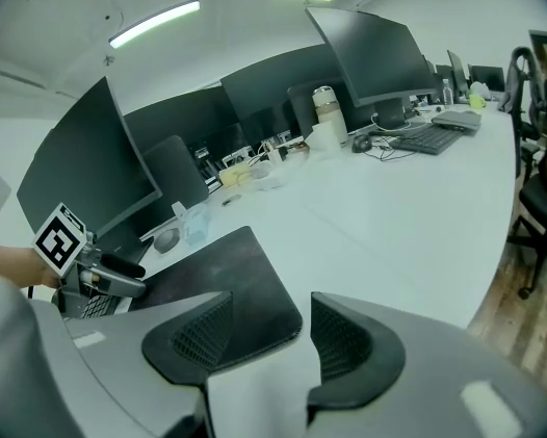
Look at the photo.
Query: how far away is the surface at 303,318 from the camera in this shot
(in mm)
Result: Approximately 116 mm
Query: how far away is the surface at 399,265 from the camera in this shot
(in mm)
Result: Approximately 118 mm
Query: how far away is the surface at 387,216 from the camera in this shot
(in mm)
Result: Approximately 171 mm
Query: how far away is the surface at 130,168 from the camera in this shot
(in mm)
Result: Approximately 251 mm
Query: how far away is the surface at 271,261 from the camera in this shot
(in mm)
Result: Approximately 186 mm
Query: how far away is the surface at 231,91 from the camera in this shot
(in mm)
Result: Approximately 600 mm
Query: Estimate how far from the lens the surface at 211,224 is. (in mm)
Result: Approximately 355 mm
